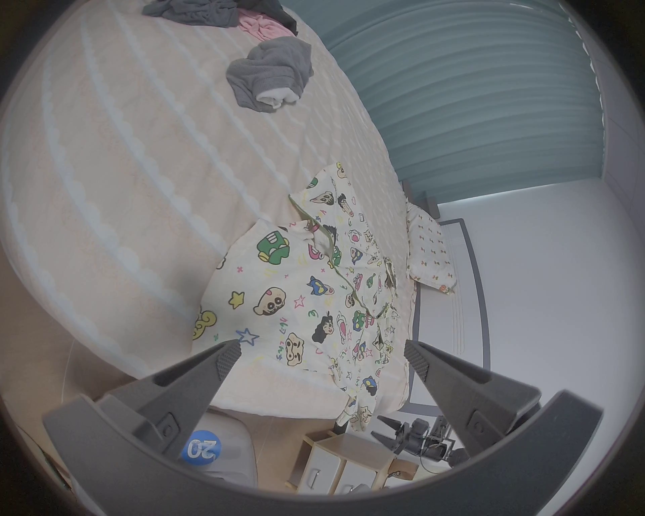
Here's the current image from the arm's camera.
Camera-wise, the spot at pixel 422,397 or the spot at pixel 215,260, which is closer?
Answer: Of the spot at pixel 422,397 and the spot at pixel 215,260, the one in front from the camera's view is the spot at pixel 215,260.
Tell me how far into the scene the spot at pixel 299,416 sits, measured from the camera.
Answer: The distance between the camera and the spot at pixel 299,416 comes out to 24.1 cm.
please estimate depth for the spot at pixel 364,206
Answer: The camera is separated from the spot at pixel 364,206 by 53.7 cm.
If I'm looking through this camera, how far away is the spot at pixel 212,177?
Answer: The range from the camera to the spot at pixel 212,177 is 18.1 cm.
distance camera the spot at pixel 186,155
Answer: The distance from the camera to the spot at pixel 186,155 is 15.4 cm.
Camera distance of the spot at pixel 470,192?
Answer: From the look of it, the spot at pixel 470,192 is 134.5 cm from the camera.
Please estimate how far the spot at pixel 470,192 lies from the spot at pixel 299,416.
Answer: The straight-line distance between the spot at pixel 470,192 and the spot at pixel 299,416 is 210.8 cm.
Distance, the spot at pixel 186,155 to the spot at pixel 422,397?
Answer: The spot at pixel 422,397 lies at a distance from the spot at pixel 186,155 of about 122.4 cm.
